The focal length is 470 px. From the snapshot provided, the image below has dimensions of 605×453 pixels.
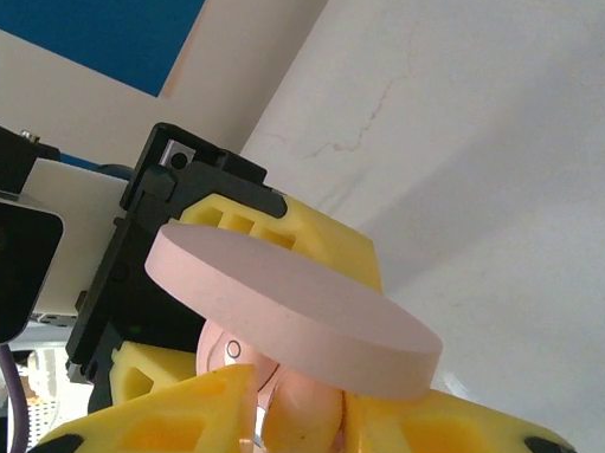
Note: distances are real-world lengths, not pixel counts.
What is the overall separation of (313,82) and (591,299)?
0.41 meters

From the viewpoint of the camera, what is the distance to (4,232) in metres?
0.12

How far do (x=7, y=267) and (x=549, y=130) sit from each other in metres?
0.37

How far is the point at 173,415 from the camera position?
7.0 centimetres

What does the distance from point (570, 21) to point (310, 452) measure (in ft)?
1.34

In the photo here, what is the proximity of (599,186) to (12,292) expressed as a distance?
354mm

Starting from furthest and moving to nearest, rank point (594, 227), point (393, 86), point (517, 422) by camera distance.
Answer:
point (393, 86), point (594, 227), point (517, 422)

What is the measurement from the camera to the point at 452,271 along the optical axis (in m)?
0.39

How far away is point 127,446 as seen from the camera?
0.07 metres

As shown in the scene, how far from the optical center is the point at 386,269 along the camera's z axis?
0.45 m

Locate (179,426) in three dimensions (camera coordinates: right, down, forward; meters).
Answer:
(-0.019, 0.031, 0.071)

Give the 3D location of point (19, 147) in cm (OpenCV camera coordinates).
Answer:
(-7.7, -2.2, 12.5)

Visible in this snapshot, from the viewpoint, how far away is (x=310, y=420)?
85mm

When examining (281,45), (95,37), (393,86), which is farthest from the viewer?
(281,45)

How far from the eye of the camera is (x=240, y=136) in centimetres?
73.6

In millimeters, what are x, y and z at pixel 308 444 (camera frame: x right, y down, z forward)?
(1, 40, 86)

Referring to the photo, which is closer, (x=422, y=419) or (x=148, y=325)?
(x=422, y=419)

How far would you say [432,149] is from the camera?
1.435 feet

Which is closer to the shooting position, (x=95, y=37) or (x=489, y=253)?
(x=489, y=253)

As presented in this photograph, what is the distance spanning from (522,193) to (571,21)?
0.14 m

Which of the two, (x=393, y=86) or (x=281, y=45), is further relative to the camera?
(x=281, y=45)

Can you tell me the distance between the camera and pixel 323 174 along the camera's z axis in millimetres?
542

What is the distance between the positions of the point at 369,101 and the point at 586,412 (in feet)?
1.16
